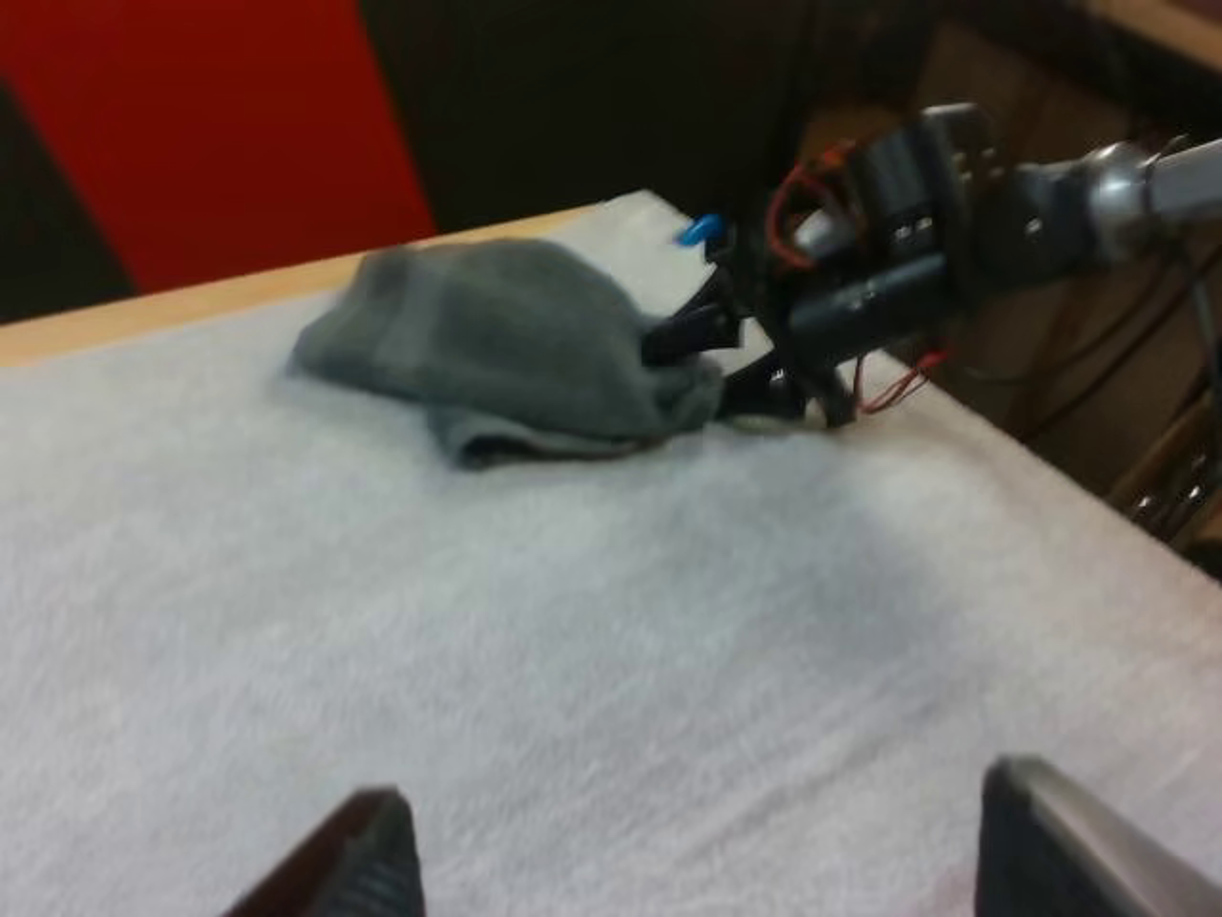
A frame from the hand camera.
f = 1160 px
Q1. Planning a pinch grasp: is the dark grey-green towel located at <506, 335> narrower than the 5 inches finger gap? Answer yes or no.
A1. No.

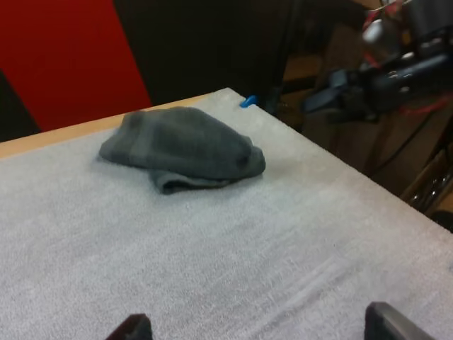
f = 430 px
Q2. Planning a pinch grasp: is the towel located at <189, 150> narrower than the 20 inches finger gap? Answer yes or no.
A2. Yes.

